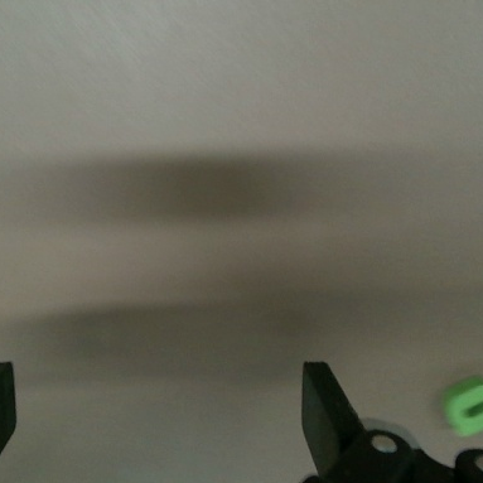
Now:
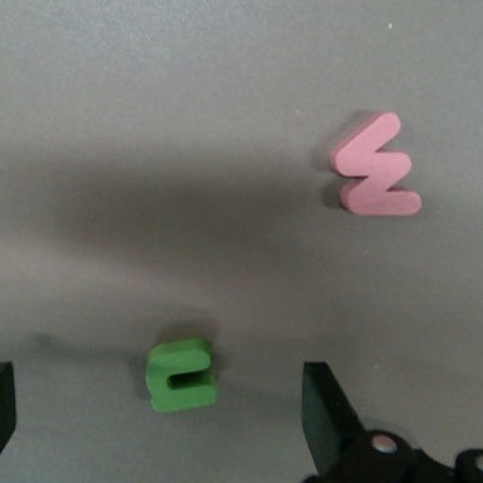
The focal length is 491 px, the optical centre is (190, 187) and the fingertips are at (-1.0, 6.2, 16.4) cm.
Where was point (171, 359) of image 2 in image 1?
[461, 397]
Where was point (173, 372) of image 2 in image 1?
[465, 406]
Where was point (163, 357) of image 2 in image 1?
[455, 397]
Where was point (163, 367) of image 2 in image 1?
[457, 404]
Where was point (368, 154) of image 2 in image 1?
out of view
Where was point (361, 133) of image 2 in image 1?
out of view
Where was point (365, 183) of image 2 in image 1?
out of view
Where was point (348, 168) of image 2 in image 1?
out of view
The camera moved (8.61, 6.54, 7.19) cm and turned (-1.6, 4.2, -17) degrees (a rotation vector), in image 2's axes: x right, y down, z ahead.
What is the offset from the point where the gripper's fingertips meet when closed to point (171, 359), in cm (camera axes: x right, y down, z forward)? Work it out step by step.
Same point in image 1: (461, 397)
Lens distortion: small
With the camera's turn undone = (461, 397) rotated by (1.6, -4.2, 17) degrees = (346, 436)
Shift in x = 346 - 171 = 175 px
Pixels from centre = 346 - 190 = 156 px
Depth = (focal length · move right - pixels from centre · move ahead) / shift = (491 · 8.61 - 156 · 7.19) / 175 = (4227.51 - 1121.64) / 175 = 3105.87 / 175 = 17.7 cm
Right of the camera = (x - centre x) · depth / focal length = (171 - 190) · 17.7 / 491 = -0.7 cm
Down from the camera = (y - centre y) · depth / focal length = (359 - 187) · 17.7 / 491 = 6.2 cm
From the fingertips = (right, down, depth) - fingertips = (-0.7, 6.2, 17.7) - (-1.0, 6.2, 16.4) = (0.3, 0.0, 1.3) cm
Would the fingertips close on that exact spot? maybe
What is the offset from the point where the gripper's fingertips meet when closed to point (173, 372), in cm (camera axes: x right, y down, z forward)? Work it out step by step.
Same point in image 1: (465, 406)
Lens distortion: small
With the camera's turn undone = (465, 406) rotated by (1.6, -4.2, 17) degrees = (347, 445)
Shift in x = 347 - 173 = 174 px
Pixels from centre = 347 - 190 = 157 px
Depth = (focal length · move right - pixels from centre · move ahead) / shift = (491 · 8.61 - 157 · 7.19) / 174 = (4227.51 - 1128.83) / 174 = 3098.68 / 174 = 17.8 cm
Right of the camera = (x - centre x) · depth / focal length = (173 - 190) · 17.8 / 491 = -0.6 cm
Down from the camera = (y - centre y) · depth / focal length = (372 - 187) · 17.8 / 491 = 6.7 cm
From the fingertips = (right, down, depth) - fingertips = (-0.6, 6.7, 17.8) - (-1.0, 6.2, 16.4) = (0.4, 0.5, 1.4) cm
Would the fingertips close on that exact spot? maybe
